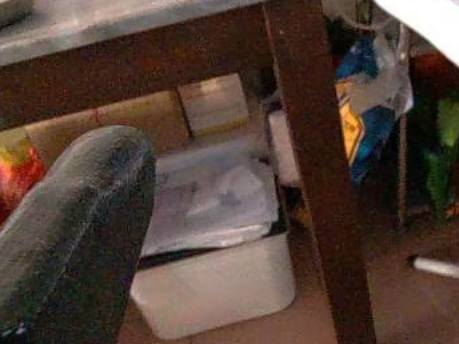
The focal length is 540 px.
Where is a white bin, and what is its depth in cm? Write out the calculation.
Pixel: (208, 290)
Edge pixels: (140, 309), (291, 268)
Size in the image = sqrt((291 - 140)**2 + (309 - 268)**2) = 156 px
True size ~ 28.6 cm
Distance from the camera = focal length * true size / size in the image = 540 * 28.6 / 156 = 99.0 cm
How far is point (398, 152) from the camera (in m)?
1.01
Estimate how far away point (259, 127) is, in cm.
110.3
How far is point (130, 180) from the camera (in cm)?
8.7
